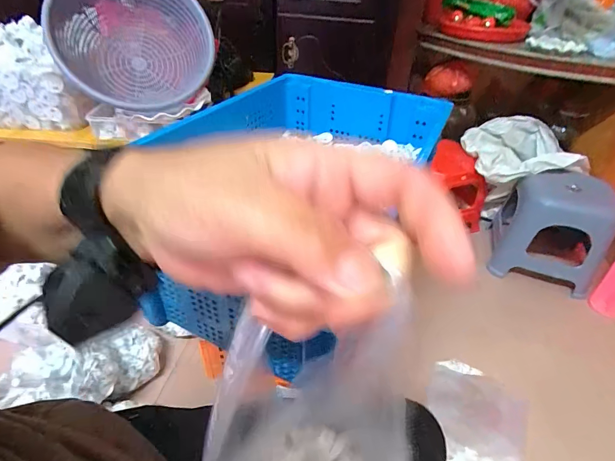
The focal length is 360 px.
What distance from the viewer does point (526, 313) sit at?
119.2cm

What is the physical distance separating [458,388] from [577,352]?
1.698 feet

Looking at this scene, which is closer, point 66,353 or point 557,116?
point 66,353

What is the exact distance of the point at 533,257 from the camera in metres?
1.168

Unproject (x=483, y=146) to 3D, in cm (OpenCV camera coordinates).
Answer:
(60.7, -29.0, 125.3)

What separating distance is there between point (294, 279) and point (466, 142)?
52.17 inches

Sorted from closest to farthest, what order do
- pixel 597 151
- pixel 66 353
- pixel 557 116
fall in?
pixel 66 353
pixel 597 151
pixel 557 116

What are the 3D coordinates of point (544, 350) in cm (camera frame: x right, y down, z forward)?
(75.0, 38.1, 114.0)

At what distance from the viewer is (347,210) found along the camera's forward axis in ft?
0.456

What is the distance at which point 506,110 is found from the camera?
1.593 meters

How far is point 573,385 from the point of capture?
106.8 cm

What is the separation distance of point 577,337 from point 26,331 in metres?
1.515

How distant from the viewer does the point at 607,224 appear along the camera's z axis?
104.8 cm

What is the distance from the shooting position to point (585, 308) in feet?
3.689

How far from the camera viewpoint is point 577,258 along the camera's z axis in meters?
1.112

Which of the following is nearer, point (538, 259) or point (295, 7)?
point (295, 7)

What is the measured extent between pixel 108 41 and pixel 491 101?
4.875ft

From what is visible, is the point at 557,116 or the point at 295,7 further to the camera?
the point at 557,116

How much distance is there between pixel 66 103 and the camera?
0.745 m

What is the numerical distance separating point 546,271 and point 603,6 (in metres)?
0.900

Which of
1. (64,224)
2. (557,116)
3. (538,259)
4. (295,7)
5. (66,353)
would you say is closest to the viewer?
(64,224)

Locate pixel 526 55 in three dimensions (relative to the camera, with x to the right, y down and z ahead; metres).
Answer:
(0.747, -0.596, 1.236)
